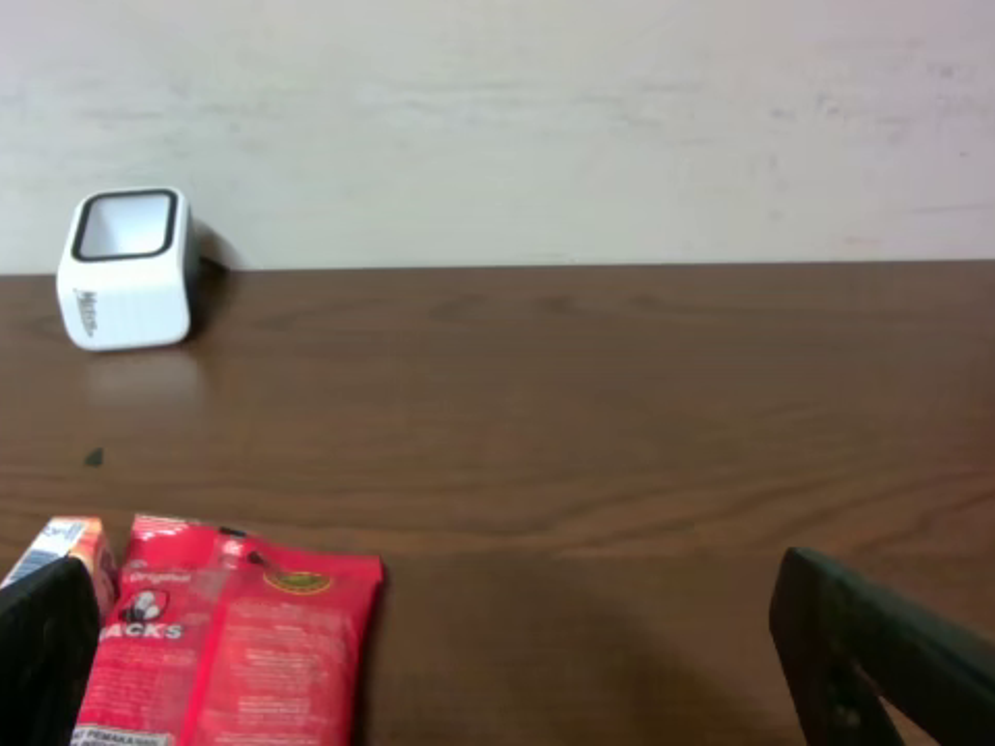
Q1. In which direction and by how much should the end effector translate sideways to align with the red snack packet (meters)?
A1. 0.069 metres left

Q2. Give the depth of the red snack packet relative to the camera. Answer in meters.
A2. about 0.241 metres

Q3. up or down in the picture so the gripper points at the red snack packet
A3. down

